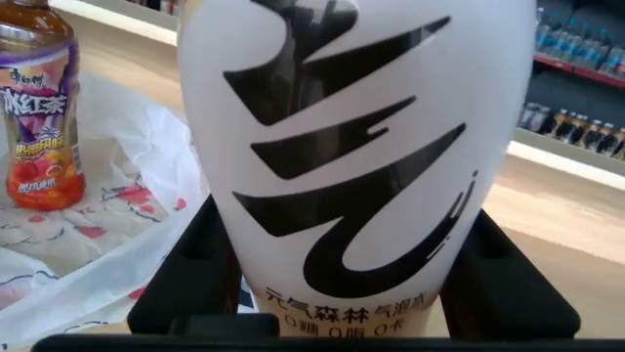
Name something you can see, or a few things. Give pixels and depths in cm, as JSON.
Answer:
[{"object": "tea bottle", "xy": [36, 116], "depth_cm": 28.4}]

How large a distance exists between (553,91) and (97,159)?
201.7cm

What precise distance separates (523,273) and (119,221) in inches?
14.83

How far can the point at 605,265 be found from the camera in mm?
568

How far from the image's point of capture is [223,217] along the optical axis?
78 mm

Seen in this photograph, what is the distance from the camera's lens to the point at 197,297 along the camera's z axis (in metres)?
0.069

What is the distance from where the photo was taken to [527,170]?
529mm

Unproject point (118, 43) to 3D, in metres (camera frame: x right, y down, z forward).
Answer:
(-0.323, -0.218, 0.537)

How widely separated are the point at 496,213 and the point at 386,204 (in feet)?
2.004

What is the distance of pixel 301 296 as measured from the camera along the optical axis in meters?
0.075

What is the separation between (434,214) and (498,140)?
0.018 metres

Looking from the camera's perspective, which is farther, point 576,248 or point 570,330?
point 576,248

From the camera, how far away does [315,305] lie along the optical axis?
7.6 cm

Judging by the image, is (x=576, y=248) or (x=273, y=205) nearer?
(x=273, y=205)

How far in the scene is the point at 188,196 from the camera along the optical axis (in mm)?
371

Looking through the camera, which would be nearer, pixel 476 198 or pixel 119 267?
pixel 476 198

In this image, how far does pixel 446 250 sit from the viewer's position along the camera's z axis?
0.240ft

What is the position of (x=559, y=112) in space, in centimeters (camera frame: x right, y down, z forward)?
(130.6, -32.1, 169.3)
